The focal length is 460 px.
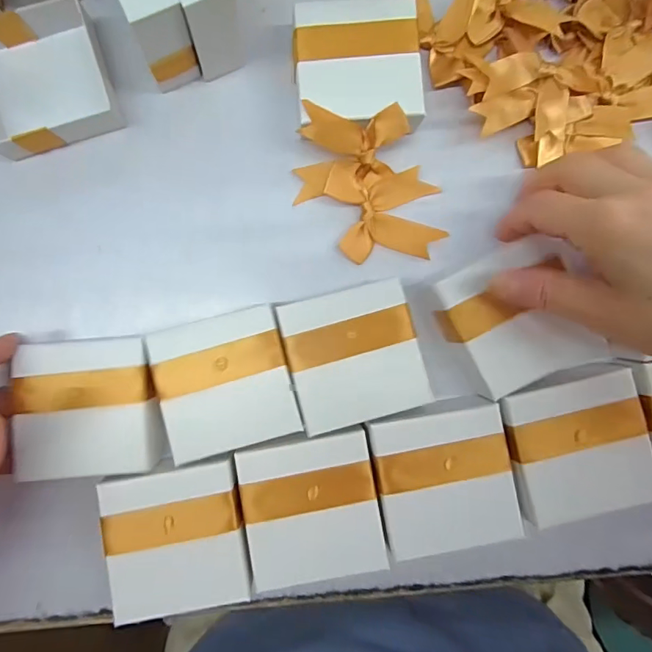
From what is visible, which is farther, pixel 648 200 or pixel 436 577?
pixel 436 577

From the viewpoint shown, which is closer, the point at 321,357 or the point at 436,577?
the point at 321,357

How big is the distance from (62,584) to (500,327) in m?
0.283

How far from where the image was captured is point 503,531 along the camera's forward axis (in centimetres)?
26.4

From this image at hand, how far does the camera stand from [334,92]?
0.807ft

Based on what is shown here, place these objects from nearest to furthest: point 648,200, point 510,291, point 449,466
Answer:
point 648,200 < point 510,291 < point 449,466

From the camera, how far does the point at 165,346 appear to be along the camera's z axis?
245mm

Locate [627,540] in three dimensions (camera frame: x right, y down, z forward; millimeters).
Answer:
(171, 120, 298)

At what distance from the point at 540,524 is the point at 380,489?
0.085 meters

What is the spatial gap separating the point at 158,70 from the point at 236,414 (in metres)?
0.193

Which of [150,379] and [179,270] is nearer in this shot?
[150,379]

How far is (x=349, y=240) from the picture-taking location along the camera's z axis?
0.273 metres

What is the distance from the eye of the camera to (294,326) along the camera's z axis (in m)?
0.251

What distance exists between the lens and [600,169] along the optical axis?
0.222 m

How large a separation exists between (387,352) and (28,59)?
0.267 meters

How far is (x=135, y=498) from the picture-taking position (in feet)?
0.798

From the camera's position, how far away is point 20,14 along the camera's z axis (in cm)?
22.9

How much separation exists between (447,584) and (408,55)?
0.978 ft

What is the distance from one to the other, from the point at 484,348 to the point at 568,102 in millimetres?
151

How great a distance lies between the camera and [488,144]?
28.0 cm

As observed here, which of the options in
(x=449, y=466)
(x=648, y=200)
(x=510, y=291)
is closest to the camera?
(x=648, y=200)

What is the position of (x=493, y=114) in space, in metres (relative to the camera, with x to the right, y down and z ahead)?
(0.094, -0.121, 0.259)

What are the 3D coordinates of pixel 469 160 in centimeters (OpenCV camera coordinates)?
(8.7, -10.3, 28.2)
